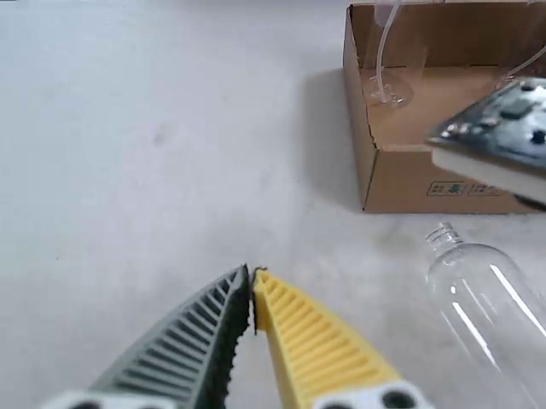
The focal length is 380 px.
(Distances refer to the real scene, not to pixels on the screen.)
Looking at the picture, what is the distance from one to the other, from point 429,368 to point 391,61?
0.230 metres

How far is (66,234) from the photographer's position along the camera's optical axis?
0.259 meters

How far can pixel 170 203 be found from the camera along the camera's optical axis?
26.9cm

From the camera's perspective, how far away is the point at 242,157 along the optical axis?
29.0 cm

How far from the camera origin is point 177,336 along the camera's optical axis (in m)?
0.096

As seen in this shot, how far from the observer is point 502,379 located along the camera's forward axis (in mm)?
187

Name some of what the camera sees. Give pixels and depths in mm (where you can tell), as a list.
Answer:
- bottle (490, 298): 211 mm
- box (426, 128)

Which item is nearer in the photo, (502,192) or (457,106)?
(502,192)

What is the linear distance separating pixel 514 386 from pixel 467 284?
0.054 meters

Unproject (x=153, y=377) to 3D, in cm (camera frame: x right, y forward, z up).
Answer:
(-2.6, 8.4, -3.7)

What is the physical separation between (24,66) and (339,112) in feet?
1.038

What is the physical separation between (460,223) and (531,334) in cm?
7.0

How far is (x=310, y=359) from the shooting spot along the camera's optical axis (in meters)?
0.093

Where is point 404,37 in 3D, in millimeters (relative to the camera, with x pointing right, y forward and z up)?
(100, 298, 130)

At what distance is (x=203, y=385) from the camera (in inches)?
3.27

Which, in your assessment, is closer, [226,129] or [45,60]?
[226,129]

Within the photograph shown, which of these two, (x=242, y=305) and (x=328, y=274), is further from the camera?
(x=328, y=274)

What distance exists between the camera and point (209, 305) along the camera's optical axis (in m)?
0.113
